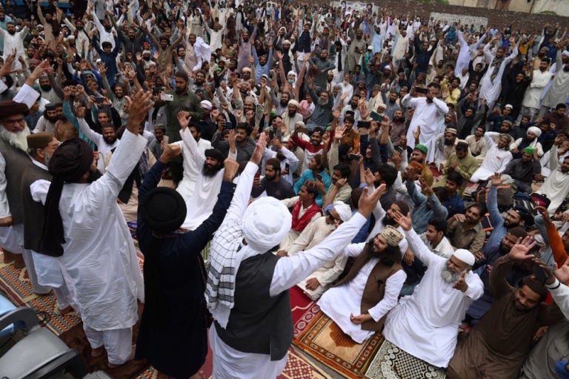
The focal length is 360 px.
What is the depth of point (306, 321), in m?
3.361
